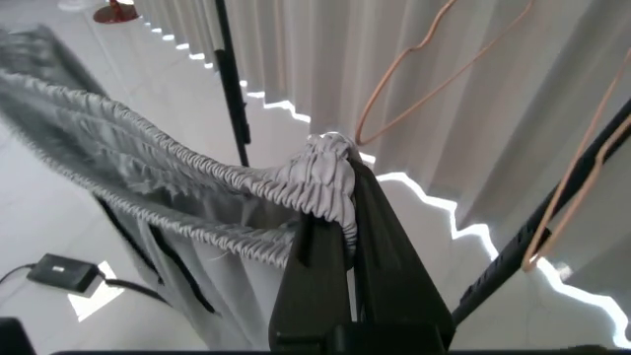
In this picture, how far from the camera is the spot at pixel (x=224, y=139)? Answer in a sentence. In this image, the depth of the spot at pixel (x=224, y=139) is roughly 5.5 feet.
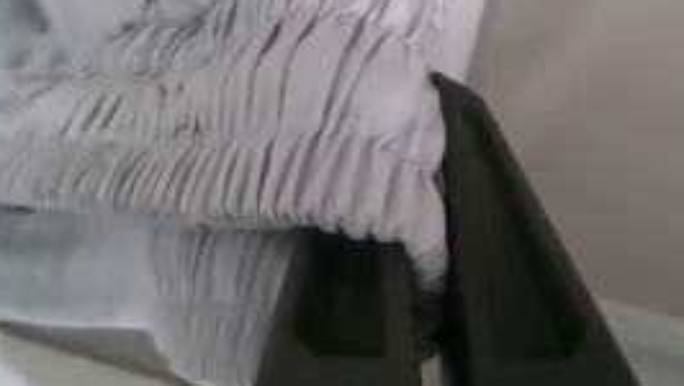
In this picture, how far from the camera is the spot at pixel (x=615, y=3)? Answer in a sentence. In this image, the depth of the spot at pixel (x=615, y=3) is roughly 3.6 feet.
